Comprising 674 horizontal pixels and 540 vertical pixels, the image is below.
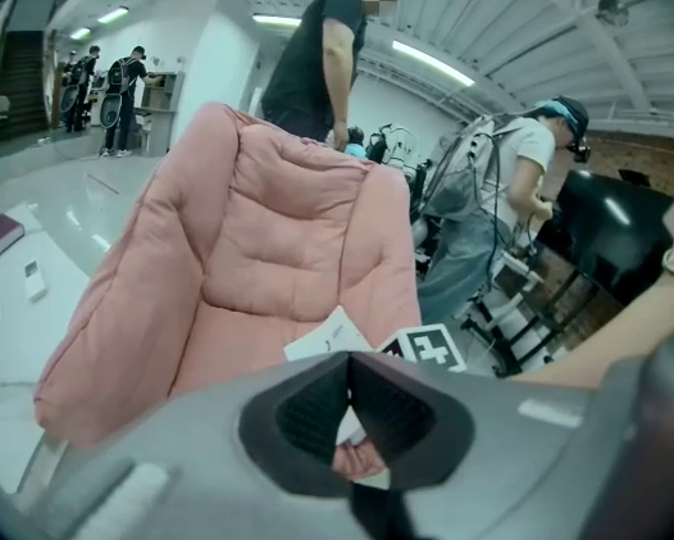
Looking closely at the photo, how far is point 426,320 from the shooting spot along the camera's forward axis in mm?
862

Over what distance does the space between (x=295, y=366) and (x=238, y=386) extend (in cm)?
3.0

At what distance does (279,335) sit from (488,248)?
2.388 ft

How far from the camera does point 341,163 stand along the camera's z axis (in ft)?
1.588

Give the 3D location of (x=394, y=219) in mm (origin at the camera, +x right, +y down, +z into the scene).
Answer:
(152, -133, 493)

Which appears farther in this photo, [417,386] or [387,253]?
[387,253]

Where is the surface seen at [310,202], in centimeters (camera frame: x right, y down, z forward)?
(-7.0, -18.0, 49.1)

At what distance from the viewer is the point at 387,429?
0.263 feet

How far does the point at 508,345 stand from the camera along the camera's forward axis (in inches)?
56.98

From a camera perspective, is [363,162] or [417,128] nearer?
[363,162]

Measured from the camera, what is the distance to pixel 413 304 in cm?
43.0

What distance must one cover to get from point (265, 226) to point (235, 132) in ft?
0.829

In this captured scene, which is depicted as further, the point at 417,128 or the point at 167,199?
the point at 417,128

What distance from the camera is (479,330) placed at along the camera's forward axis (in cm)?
154.2

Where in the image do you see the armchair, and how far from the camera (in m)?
(268, 253), 0.479 m

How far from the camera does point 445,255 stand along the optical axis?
0.739 metres

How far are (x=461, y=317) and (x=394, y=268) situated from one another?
1.770 meters

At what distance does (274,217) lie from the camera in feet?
1.585

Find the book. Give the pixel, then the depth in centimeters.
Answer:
[326, 340], 46.6 centimeters
